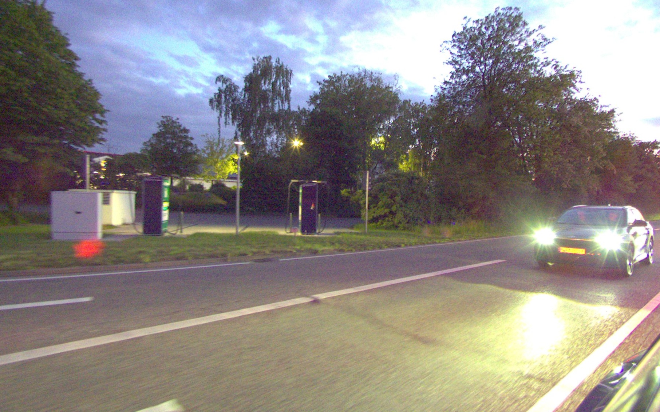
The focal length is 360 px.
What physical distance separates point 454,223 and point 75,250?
62.0ft

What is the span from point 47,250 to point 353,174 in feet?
111

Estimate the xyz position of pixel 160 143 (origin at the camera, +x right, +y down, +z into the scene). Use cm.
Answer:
(-1990, -711, 4182)

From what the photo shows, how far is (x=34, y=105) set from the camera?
54.3ft

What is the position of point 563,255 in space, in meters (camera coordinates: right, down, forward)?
(5.50, 1.11, 8.68)

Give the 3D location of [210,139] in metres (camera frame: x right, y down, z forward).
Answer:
(-23.04, -12.46, 69.10)

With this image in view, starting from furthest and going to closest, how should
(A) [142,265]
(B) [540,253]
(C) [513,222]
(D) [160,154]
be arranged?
(D) [160,154] → (C) [513,222] → (B) [540,253] → (A) [142,265]

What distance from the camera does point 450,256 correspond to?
1109cm

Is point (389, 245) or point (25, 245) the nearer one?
point (25, 245)

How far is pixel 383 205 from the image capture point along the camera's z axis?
68.8 ft

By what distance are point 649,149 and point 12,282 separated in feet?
321

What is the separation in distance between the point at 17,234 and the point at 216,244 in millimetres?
7788

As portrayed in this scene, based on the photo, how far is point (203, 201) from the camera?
103ft

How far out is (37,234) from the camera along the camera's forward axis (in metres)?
12.8

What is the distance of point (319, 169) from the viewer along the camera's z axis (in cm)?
3286

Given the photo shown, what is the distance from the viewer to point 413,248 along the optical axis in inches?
509

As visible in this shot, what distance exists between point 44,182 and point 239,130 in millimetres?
17729

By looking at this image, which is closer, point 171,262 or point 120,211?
point 171,262

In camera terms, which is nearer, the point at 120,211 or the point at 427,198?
the point at 120,211

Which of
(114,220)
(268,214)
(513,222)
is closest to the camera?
(114,220)

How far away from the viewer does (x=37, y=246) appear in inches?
402

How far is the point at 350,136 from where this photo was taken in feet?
121

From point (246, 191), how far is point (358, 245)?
2153cm
